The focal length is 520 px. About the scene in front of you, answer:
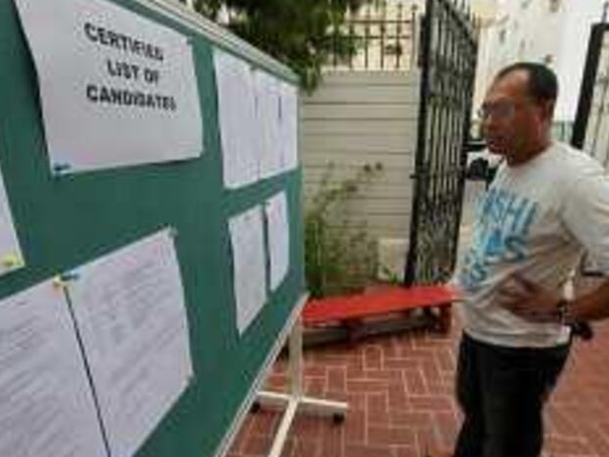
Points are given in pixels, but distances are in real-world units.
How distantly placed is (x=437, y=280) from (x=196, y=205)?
12.3 ft

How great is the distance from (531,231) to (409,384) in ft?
6.12

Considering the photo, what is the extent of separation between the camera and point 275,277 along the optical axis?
190 centimetres

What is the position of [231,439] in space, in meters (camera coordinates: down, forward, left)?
(0.56, 1.39, 0.19)

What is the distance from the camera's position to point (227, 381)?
1388mm

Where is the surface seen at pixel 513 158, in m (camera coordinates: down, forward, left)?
(-0.23, 1.66, -0.67)

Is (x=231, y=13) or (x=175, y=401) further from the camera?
(x=231, y=13)

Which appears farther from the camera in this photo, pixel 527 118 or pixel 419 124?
pixel 419 124

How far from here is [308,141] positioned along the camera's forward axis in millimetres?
4996

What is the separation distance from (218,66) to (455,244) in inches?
155

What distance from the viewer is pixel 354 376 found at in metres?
3.27

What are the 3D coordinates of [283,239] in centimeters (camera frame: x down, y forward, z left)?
(4, 201, 8)

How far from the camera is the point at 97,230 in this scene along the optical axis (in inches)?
32.6

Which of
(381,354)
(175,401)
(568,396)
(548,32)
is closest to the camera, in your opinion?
(175,401)

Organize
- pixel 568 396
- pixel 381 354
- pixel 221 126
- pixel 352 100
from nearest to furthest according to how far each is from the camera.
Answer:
pixel 221 126 < pixel 568 396 < pixel 381 354 < pixel 352 100

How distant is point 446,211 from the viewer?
4.51 metres

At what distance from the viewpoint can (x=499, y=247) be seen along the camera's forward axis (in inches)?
65.5

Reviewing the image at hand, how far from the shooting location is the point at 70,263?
76cm

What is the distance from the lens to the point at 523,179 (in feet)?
5.29

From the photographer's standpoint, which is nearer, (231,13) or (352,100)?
(231,13)

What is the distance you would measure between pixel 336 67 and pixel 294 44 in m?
0.91

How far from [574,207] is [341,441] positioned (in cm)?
174

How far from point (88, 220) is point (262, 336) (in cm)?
103
